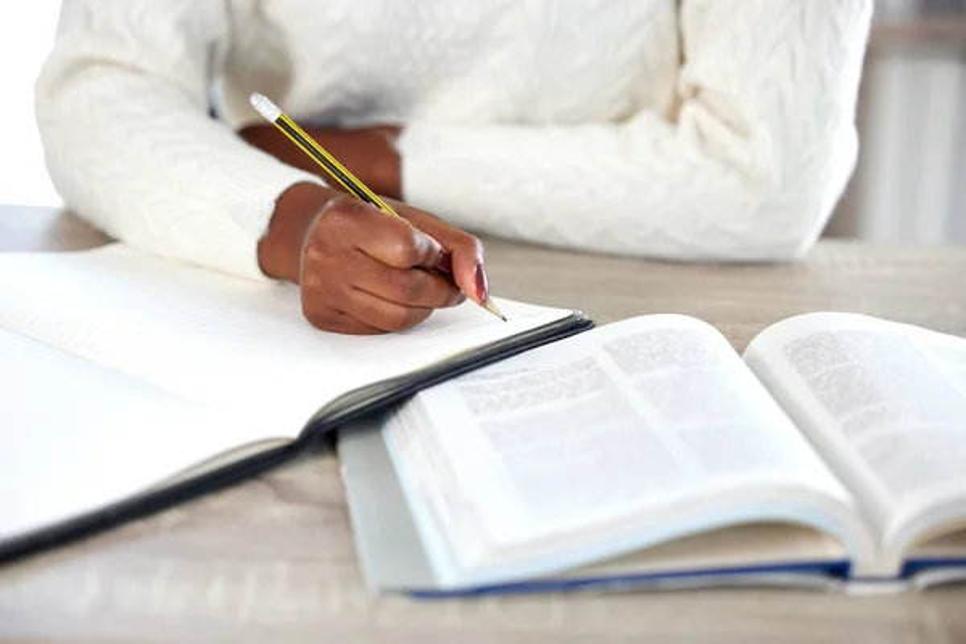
Tell me which of the pencil at [330, 166] and the book page at [598, 445] is more distant from the lens. Tell me briefly. Answer: The pencil sits farther back.
How wide is the pencil at [330, 166] where the fingers would close on it? Tell me briefly. Answer: That'd be about 0.7 centimetres.
